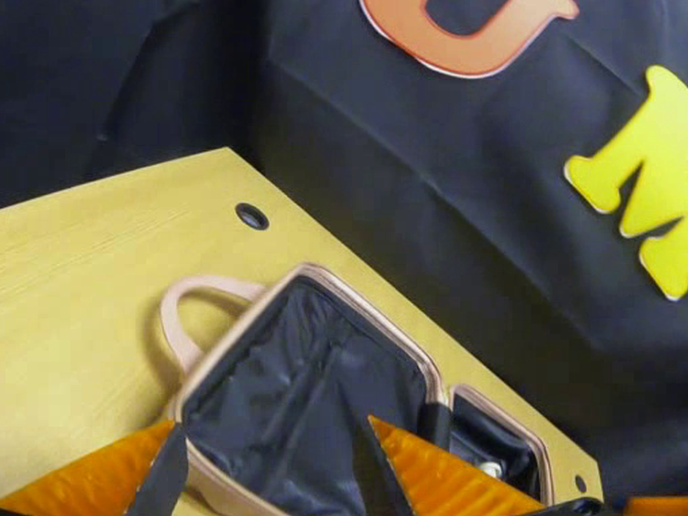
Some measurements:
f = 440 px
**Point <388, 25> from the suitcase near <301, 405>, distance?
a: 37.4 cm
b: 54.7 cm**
b

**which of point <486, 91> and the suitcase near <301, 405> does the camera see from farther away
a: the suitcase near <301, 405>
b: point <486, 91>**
b

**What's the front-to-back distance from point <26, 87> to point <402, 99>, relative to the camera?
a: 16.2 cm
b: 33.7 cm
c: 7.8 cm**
a

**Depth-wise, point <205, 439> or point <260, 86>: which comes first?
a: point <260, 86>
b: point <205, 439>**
b

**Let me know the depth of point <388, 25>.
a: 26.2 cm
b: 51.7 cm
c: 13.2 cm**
b

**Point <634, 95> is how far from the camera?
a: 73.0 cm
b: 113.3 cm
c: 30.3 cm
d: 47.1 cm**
d

